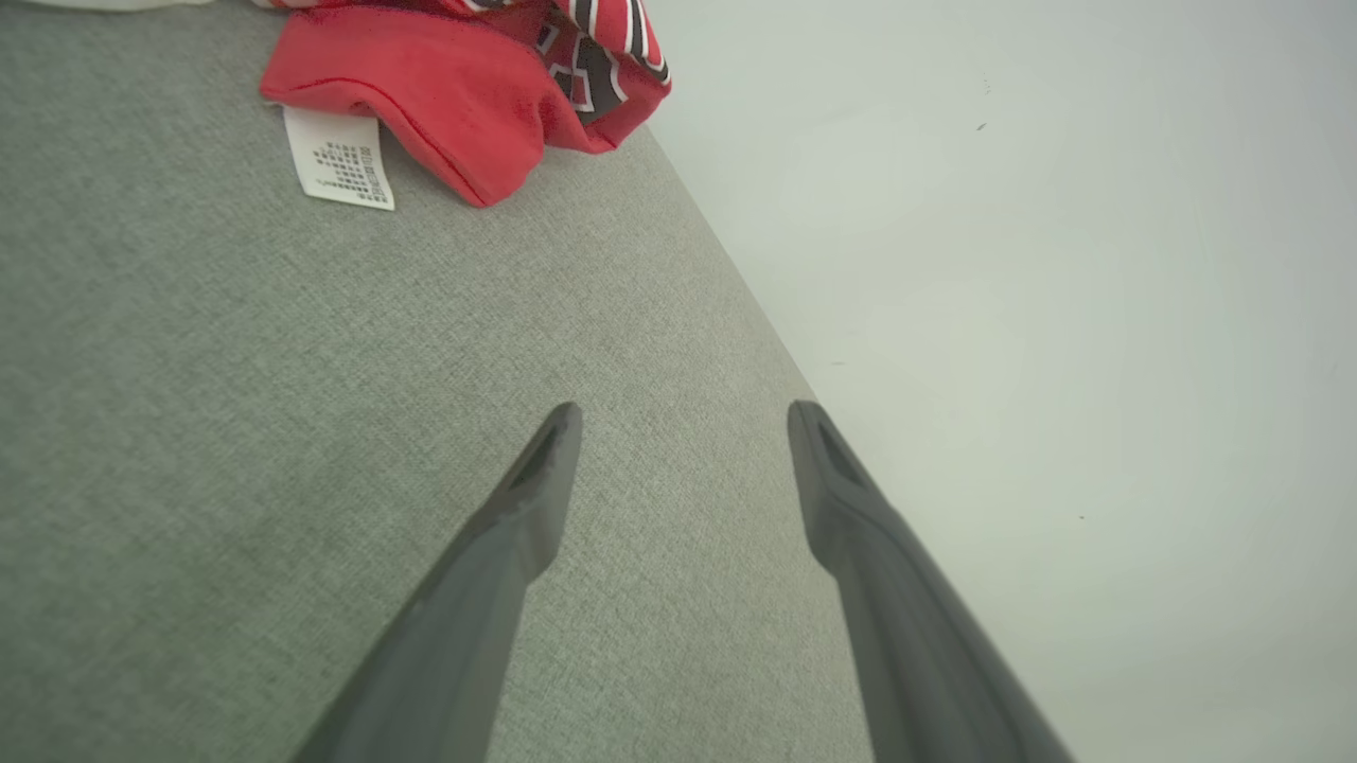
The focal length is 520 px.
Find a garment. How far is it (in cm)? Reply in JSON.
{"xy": [477, 73], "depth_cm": 16.8}
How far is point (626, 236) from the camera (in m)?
0.279
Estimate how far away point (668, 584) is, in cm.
21.0
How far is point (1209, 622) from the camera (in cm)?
77.4
